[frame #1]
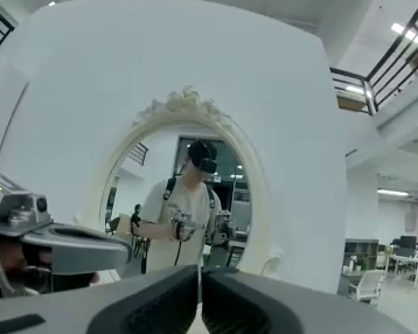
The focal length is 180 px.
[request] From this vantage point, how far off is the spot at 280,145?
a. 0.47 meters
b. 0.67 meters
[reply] a
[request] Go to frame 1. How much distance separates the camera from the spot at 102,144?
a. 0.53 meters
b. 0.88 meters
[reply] a
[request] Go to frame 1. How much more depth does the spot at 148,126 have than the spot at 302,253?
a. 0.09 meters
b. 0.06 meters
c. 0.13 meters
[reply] c
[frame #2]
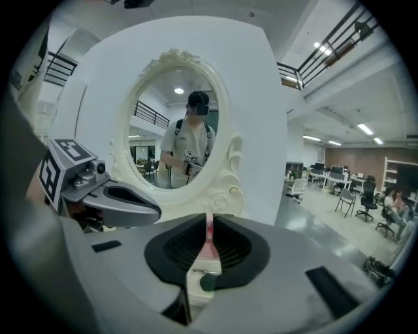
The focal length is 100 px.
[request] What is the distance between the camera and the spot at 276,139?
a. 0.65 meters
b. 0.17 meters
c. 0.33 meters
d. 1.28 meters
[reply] c
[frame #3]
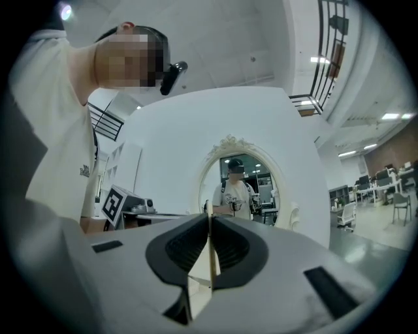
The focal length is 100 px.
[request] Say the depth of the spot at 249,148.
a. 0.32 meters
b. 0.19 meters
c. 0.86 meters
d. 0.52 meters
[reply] d
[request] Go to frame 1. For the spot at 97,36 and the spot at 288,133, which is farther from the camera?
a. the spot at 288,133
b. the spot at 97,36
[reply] b
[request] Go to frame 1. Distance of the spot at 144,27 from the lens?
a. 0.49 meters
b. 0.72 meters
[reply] b
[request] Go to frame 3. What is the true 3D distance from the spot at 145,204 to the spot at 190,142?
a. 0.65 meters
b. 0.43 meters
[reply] a
